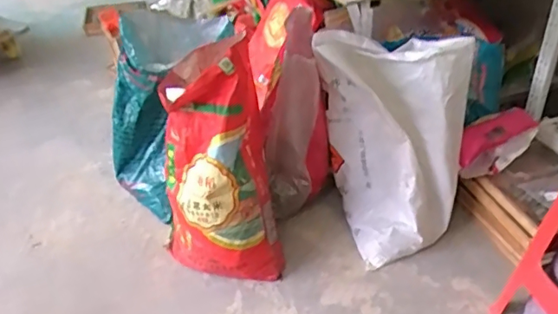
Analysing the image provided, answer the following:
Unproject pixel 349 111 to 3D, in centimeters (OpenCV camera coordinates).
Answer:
(19.9, -12.8, 148.9)

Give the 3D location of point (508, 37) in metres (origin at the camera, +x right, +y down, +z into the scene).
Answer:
(0.910, -0.473, 2.101)

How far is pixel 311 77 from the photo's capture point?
1.421m

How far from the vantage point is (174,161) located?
142.7cm

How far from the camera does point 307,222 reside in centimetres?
169.5

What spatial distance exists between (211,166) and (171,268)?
464 millimetres

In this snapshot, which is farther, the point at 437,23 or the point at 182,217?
the point at 437,23

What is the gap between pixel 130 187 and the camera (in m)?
1.744

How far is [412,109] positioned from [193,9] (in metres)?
1.663

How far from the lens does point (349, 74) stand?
1414 millimetres

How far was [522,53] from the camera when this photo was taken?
2073mm

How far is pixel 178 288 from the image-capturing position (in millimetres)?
1521

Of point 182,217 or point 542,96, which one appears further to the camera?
point 542,96

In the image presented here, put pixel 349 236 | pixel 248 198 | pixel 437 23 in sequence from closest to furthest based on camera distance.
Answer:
pixel 248 198, pixel 349 236, pixel 437 23

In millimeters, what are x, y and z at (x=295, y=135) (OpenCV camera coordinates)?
(46, -61, 1529)

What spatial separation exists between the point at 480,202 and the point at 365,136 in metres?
0.417

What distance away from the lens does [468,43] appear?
4.315 feet

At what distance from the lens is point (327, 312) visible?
140.1cm

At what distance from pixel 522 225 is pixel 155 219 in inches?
44.35

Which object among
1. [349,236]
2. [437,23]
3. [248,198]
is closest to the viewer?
[248,198]

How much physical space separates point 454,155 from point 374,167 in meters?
0.227

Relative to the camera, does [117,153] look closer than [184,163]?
No

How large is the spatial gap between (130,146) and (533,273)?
1.220 m
